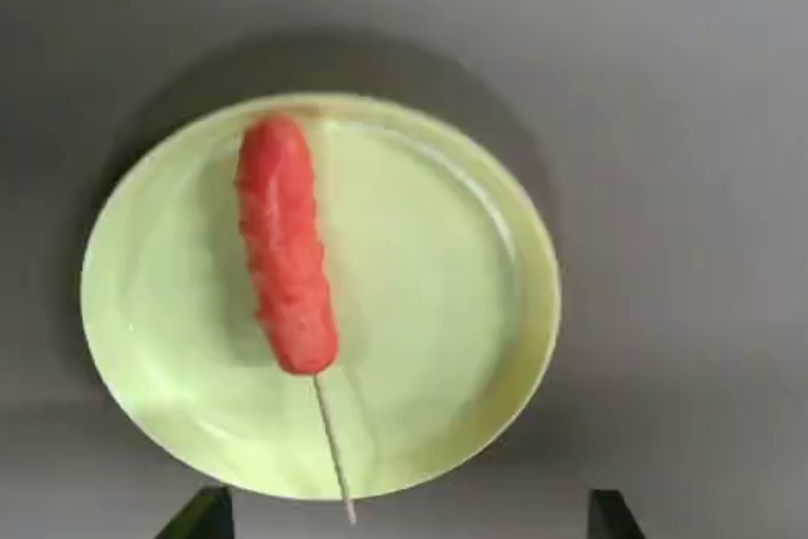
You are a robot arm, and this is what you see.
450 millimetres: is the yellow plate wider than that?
no
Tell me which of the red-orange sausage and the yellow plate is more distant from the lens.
the yellow plate
